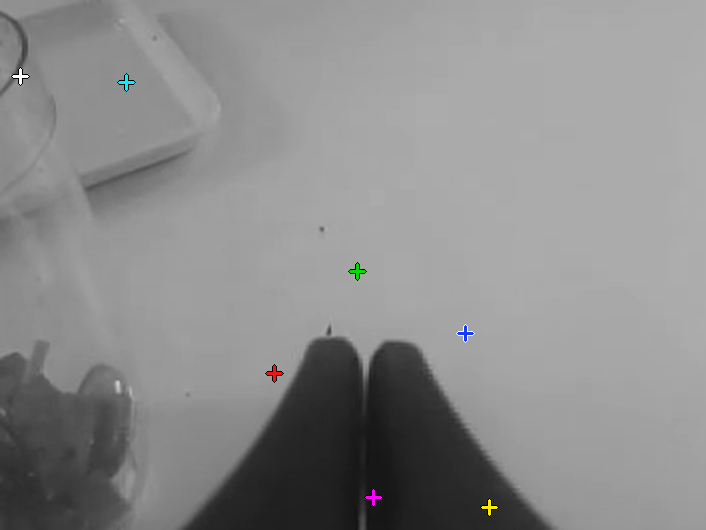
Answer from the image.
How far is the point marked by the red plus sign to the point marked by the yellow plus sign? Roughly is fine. 27 centimeters
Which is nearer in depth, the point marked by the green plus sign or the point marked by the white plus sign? The point marked by the white plus sign
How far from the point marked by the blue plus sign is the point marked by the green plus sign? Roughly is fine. 5 centimeters
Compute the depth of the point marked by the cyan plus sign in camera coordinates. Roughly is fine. 52 centimeters
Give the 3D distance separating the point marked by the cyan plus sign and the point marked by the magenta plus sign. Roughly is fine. 46 centimeters
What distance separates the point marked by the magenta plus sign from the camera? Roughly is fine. 10 centimeters
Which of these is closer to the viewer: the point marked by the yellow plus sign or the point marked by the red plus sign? The point marked by the yellow plus sign
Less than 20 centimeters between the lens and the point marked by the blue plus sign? No
